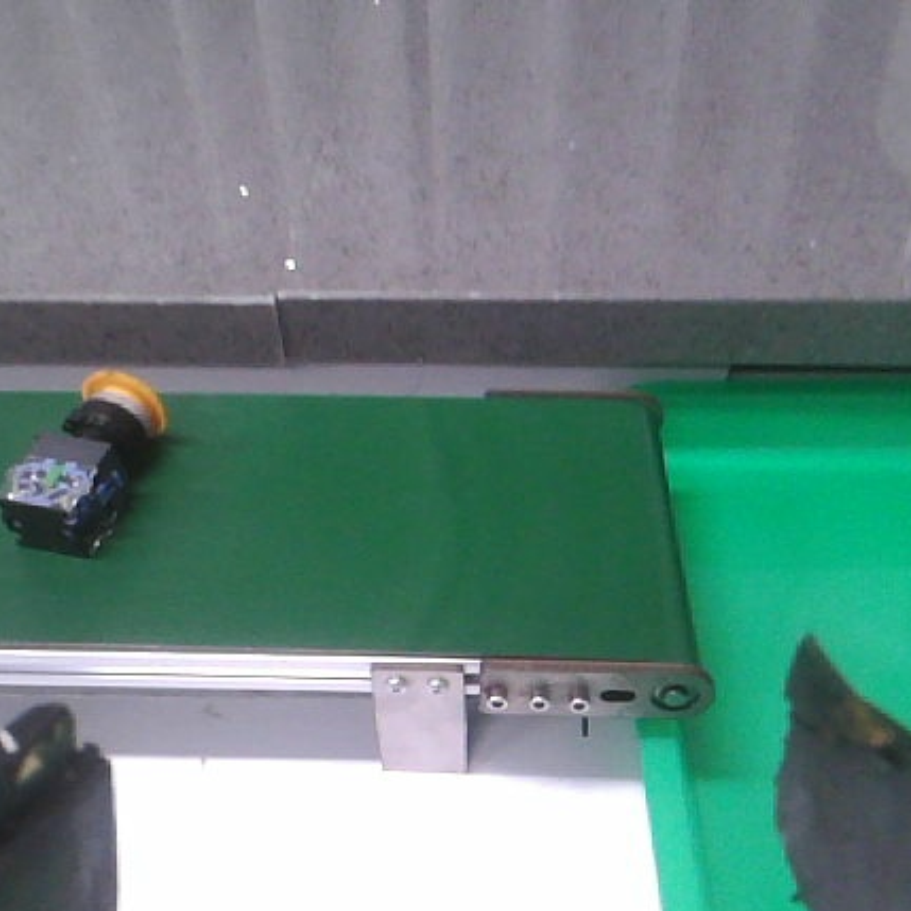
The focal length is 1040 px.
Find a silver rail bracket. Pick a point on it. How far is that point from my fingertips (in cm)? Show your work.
Where the fingertips would meet: at (442, 772), depth ≈ 11.7 cm
Silver rail bracket: at (419, 699), depth ≈ 37.9 cm
Ahead = object depth - fingertip depth = 37.9 - 11.7 = 26.2 cm
Right of the fingertips ≈ -0.2 cm
Down from the fingertips ≈ 4.6 cm
Distance = sqrt(ahead^2 + right^2 + down^2) = sqrt(26.2^2 + (-0.2)^2 + 4.6^2) = 26.6 cm
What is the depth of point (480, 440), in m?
0.45
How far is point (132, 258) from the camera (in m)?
0.53
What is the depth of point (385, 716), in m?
0.39
